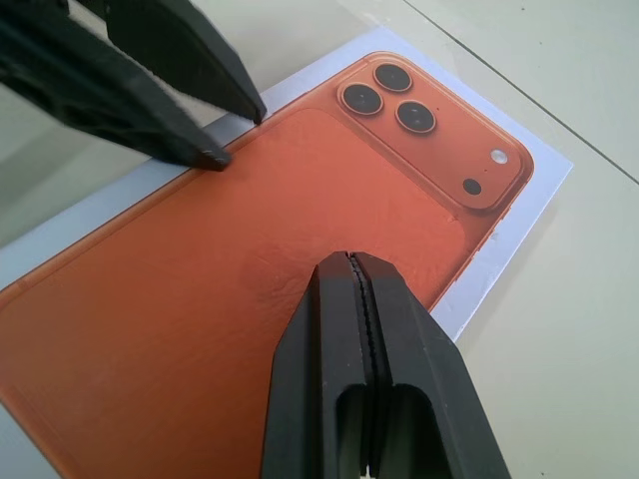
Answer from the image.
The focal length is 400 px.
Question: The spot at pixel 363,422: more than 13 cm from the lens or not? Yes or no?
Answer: No

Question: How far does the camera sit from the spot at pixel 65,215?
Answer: About 10.5 cm

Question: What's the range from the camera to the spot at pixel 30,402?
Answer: About 8.1 cm

